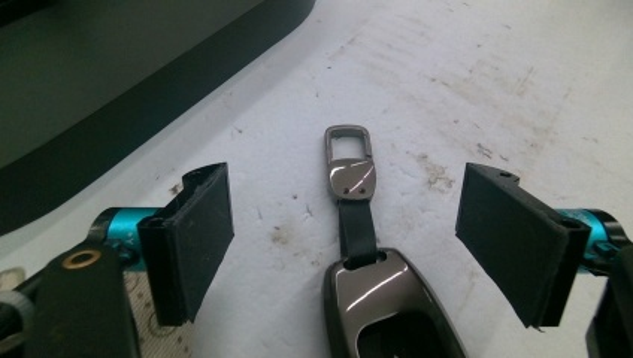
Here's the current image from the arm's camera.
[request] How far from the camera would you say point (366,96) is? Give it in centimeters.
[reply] Approx. 17.5 centimeters
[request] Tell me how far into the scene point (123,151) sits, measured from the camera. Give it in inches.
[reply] Approx. 5.7 inches
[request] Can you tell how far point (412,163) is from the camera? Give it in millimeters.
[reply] Approx. 154 millimeters
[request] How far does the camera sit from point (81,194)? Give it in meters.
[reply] Approx. 0.139 meters
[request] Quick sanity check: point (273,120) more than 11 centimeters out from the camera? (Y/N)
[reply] Y
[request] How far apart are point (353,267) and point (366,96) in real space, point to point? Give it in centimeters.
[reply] Approx. 10.0 centimeters
